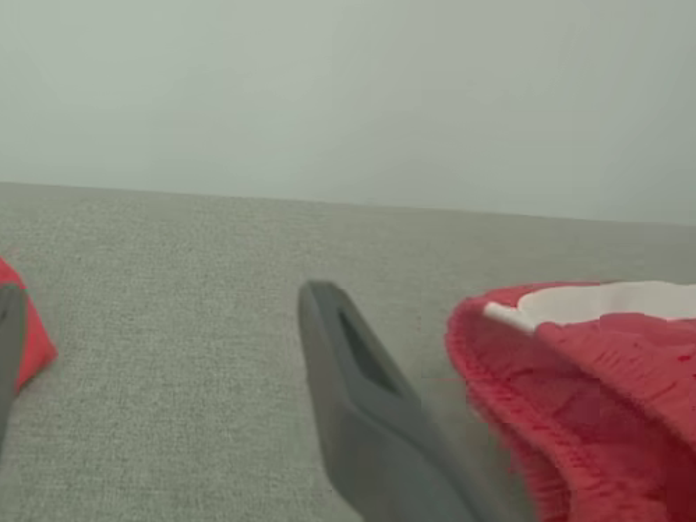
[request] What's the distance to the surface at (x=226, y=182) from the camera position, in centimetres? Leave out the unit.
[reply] 61.8
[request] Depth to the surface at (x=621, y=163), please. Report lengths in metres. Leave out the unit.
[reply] 0.682
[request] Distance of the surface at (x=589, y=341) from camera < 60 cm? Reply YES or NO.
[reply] YES
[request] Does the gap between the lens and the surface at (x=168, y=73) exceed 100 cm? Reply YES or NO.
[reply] NO
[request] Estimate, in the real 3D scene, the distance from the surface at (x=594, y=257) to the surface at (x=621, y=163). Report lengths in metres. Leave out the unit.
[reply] 0.275
